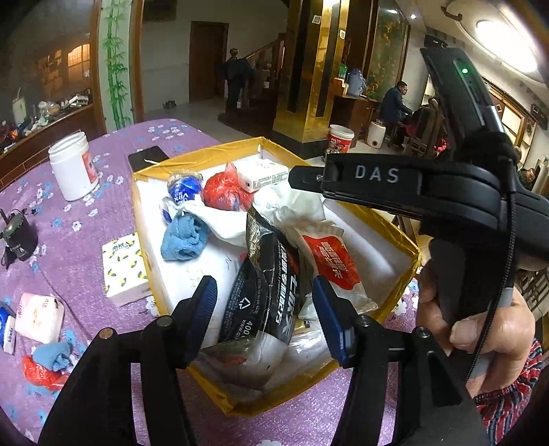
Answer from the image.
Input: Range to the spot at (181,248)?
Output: I'd say 0.182 m.
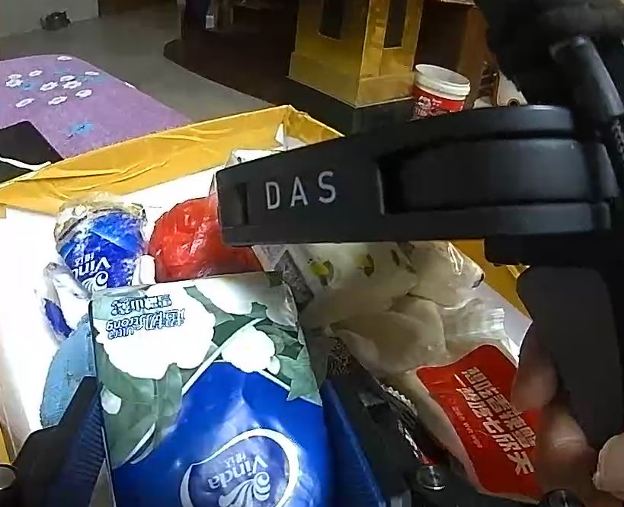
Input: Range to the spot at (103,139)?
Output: I'd say 0.358 m.
